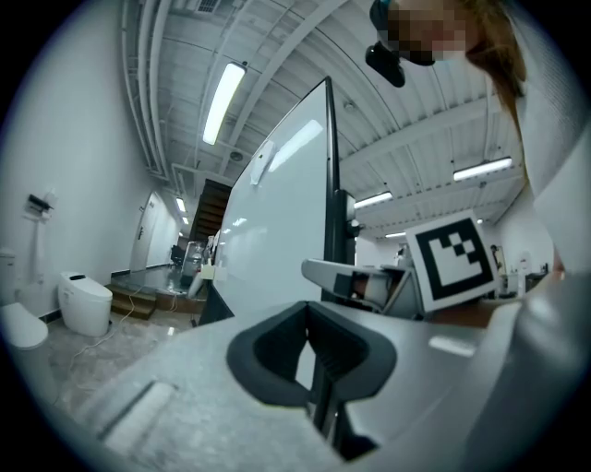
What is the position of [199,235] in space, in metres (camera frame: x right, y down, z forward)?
(-2.414, 0.014, 2.984)

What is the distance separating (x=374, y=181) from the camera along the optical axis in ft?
7.81

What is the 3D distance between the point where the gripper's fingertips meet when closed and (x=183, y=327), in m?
2.26

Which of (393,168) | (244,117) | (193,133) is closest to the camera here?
(244,117)

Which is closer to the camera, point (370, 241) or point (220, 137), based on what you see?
point (220, 137)

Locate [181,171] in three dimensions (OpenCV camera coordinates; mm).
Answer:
(-2243, -1227, 2055)

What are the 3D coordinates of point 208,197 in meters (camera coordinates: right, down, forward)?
(-2.136, -0.881, 2.889)

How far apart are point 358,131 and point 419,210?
10.224ft

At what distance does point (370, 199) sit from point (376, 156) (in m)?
0.98

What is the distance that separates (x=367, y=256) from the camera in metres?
4.39

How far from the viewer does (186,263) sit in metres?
2.43

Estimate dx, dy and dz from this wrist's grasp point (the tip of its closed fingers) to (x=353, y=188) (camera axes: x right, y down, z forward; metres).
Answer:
(1.120, -1.024, 2.604)

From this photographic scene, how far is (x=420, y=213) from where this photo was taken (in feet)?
10.59

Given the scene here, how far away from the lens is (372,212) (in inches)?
139.26

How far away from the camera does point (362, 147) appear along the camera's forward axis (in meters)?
1.70

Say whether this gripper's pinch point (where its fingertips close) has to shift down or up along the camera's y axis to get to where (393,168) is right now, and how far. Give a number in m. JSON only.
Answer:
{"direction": "up", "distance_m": 1.188}

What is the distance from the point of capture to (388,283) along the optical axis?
0.321 feet

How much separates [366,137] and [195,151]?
2.54 m

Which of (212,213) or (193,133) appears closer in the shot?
(193,133)

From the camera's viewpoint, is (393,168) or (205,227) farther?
(205,227)

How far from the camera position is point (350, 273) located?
119 mm

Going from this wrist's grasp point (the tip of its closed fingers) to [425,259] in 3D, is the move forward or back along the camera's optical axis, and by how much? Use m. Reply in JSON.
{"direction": "back", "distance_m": 0.033}

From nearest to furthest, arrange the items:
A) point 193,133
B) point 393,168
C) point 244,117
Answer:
1. point 244,117
2. point 193,133
3. point 393,168

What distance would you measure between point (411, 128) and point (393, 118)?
0.853 feet

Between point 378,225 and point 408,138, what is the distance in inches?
137.52

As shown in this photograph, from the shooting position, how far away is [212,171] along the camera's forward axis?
2.38 meters

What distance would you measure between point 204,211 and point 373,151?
365.8 centimetres
